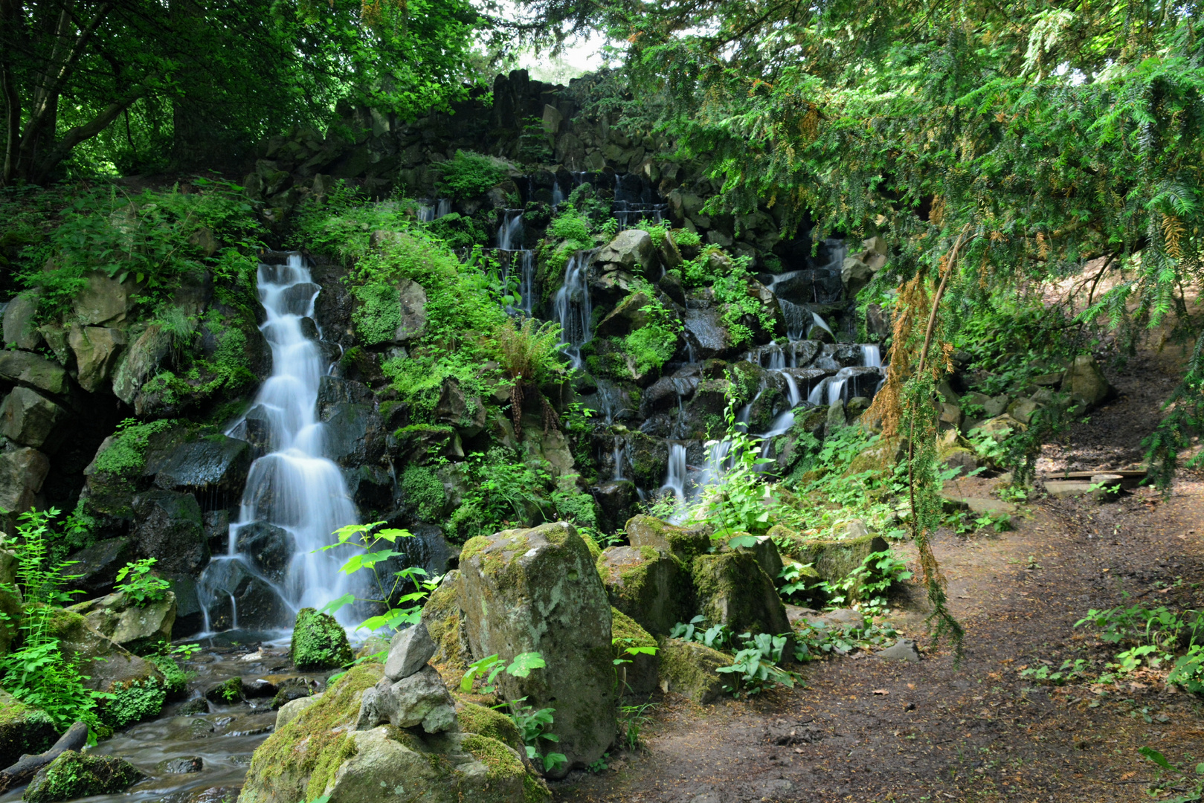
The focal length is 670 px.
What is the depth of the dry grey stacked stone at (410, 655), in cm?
251.0
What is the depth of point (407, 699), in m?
2.488
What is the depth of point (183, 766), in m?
4.453
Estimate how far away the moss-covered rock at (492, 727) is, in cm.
284.6
